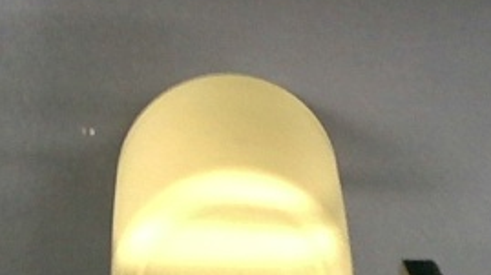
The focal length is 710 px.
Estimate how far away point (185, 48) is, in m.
0.237
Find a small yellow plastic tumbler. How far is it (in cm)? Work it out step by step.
Location: (232, 266)
Edges: (114, 237), (347, 237)
Apparent size = 347 - 114 = 233 px
Actual size ~ 5.4 cm
Distance from the camera = focal length * actual size / apparent size = 710 * 5.4 / 233 = 16.5 cm
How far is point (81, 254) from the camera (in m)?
0.243
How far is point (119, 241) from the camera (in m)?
0.166
